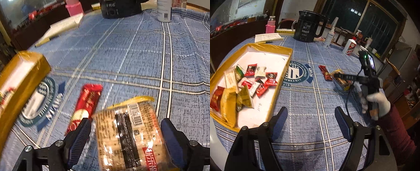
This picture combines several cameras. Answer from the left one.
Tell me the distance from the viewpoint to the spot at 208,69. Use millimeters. About 142 mm.
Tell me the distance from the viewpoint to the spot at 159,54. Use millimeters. About 194 mm.
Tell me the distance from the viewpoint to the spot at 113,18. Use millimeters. About 364 mm.
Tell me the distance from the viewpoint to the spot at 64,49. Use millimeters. About 301 mm.
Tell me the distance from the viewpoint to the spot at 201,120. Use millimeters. About 104 mm.
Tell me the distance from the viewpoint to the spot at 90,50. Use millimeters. About 259 mm.
